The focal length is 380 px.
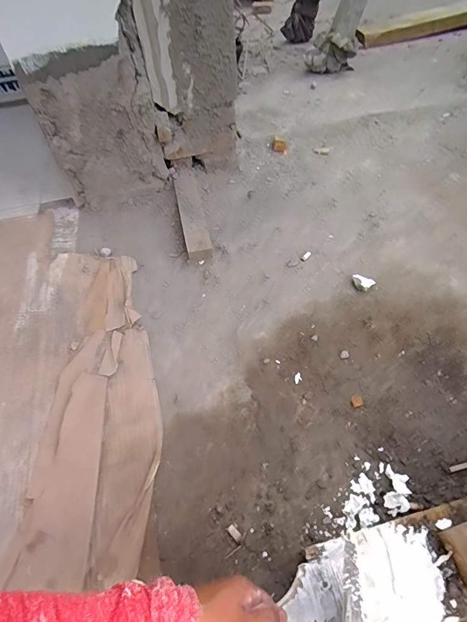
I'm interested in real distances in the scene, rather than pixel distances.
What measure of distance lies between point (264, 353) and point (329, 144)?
2.394 feet

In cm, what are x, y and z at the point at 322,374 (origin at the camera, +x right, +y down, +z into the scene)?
(15.1, 10.8, 64.3)

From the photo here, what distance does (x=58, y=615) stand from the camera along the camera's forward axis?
0.313m

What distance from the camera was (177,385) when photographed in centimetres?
65.5

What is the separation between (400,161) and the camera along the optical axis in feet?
3.342

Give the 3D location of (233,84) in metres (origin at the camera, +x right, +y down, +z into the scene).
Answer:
(-0.001, -0.522, 0.870)

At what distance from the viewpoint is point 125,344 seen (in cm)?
71.1

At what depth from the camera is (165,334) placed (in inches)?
28.69

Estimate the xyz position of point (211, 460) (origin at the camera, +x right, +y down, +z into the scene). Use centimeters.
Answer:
(-3.3, 22.7, 57.1)

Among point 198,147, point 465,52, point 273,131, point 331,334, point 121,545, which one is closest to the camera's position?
point 121,545

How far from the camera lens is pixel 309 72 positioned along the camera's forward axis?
1.344 metres

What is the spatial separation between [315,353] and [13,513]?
517mm

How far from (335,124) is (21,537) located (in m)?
1.215

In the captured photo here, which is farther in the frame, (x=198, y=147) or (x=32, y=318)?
(x=198, y=147)

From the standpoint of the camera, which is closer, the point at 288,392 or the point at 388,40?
the point at 288,392

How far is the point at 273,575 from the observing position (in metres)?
0.472

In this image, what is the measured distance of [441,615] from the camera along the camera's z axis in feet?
1.306

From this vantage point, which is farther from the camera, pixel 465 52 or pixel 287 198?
pixel 465 52

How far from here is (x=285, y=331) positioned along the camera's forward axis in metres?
0.699

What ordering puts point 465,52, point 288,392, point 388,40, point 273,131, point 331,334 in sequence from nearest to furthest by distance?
point 288,392 → point 331,334 → point 273,131 → point 465,52 → point 388,40

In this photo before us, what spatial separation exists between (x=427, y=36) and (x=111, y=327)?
169.7cm

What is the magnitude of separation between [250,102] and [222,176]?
0.414 m

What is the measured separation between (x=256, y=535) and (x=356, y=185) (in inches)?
33.16
